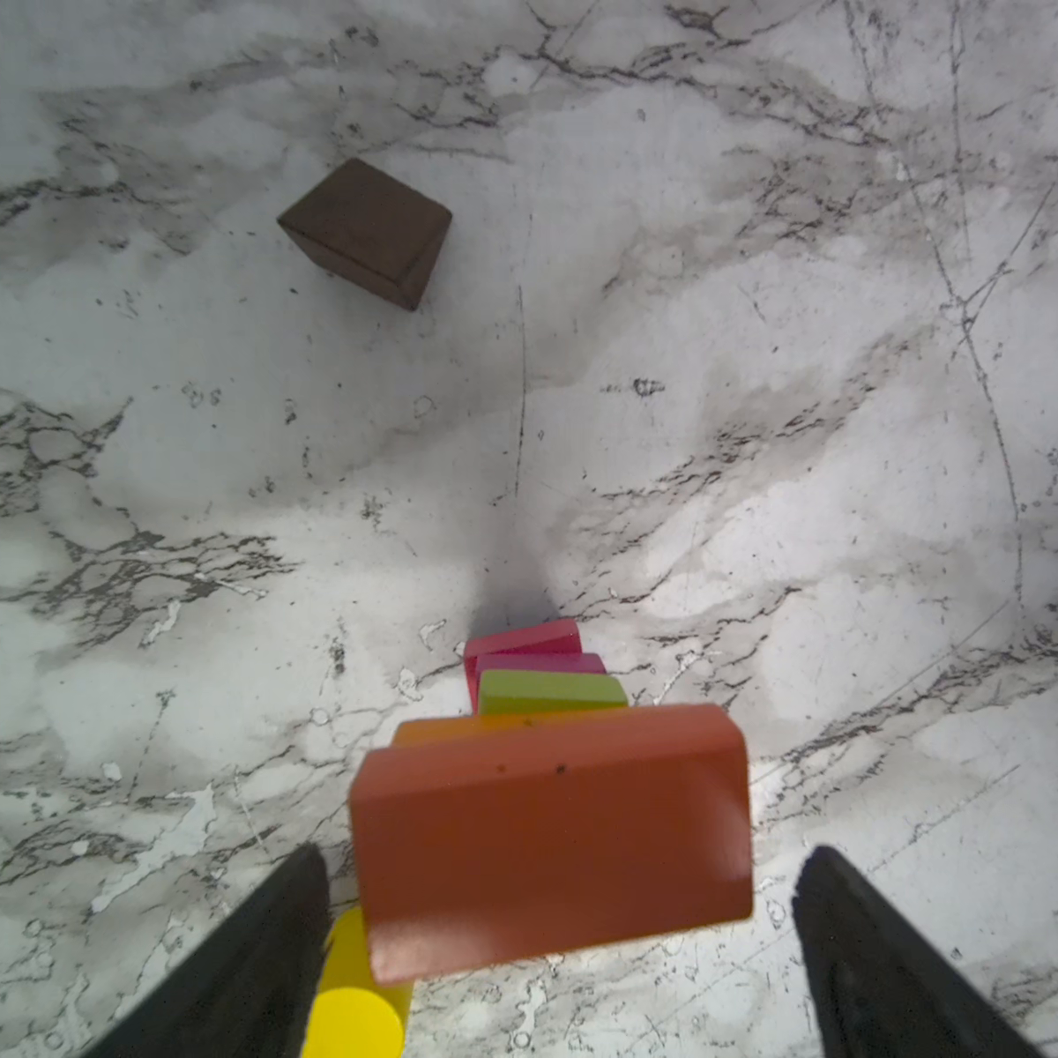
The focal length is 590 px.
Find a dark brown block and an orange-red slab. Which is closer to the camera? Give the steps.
Dark brown block: pixel (366, 230), depth ≈ 14.1 cm
Orange-red slab: pixel (551, 834), depth ≈ 8.8 cm
Compare the depths: 8.8 < 14.1
Closer to the camera: orange-red slab
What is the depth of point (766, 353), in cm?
17.5
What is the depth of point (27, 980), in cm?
17.3
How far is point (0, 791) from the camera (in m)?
0.17
